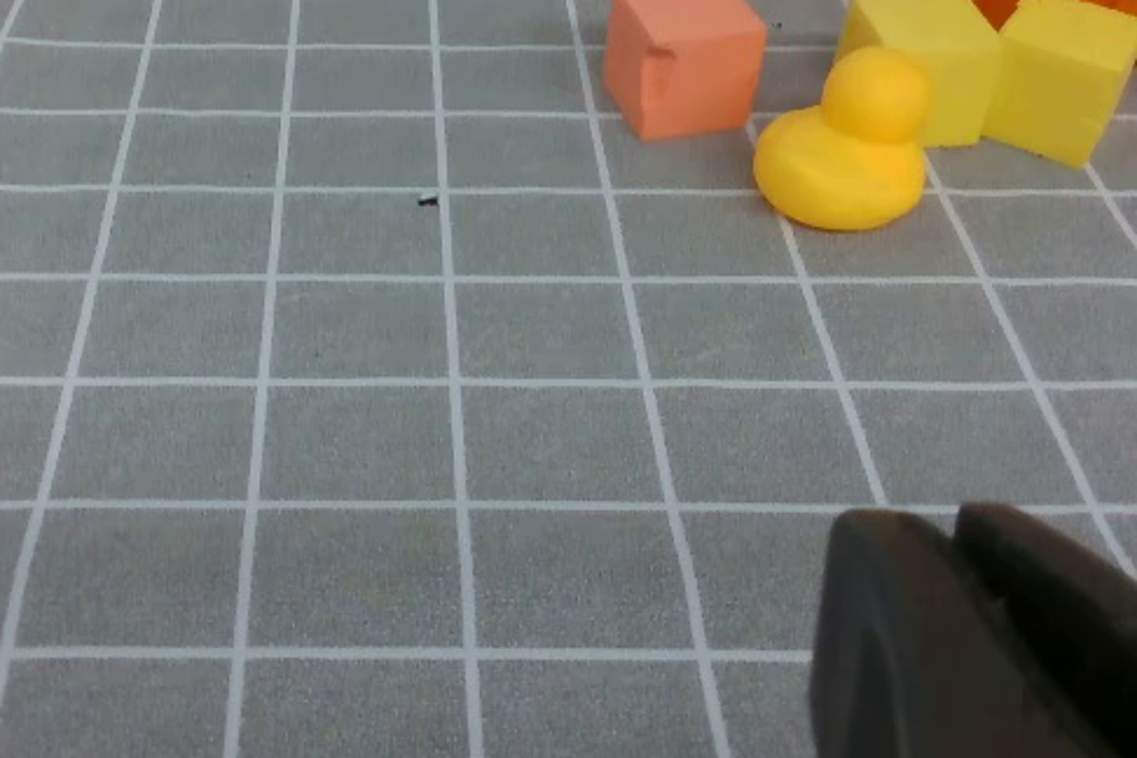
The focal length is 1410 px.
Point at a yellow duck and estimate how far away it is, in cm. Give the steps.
Location: (838, 164)
Opposite edges: (836, 230), (846, 57)
Apparent size = sqrt((846 - 836)^2 + (230 - 57)^2) = 173 px
Real size ≈ 5.4 cm
Depth = focal length * real size / apparent size = 1410 * 5.4 / 173 = 44.0 cm
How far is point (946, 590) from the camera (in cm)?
9.5
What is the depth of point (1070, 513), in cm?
34.4
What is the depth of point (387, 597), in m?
0.324
